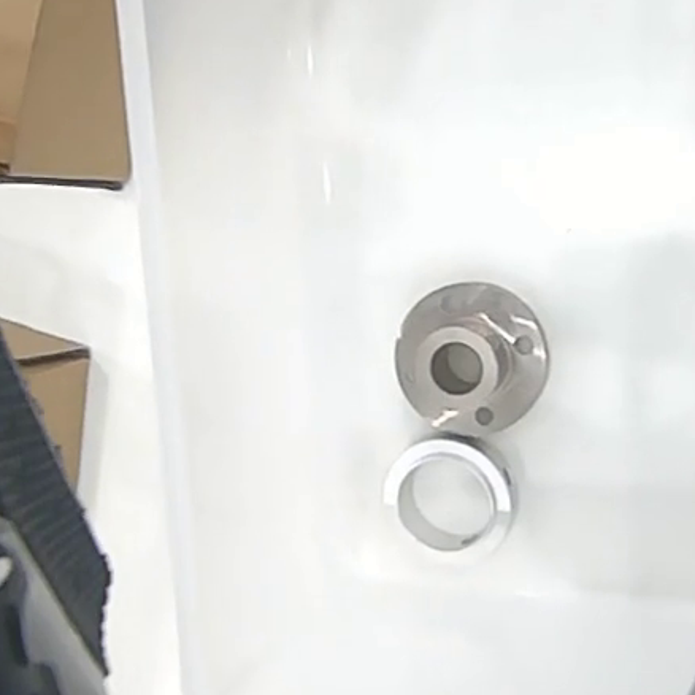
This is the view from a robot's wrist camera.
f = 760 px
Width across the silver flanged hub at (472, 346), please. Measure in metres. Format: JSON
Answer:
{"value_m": 0.053}
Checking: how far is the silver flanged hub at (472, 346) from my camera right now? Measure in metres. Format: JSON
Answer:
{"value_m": 0.256}
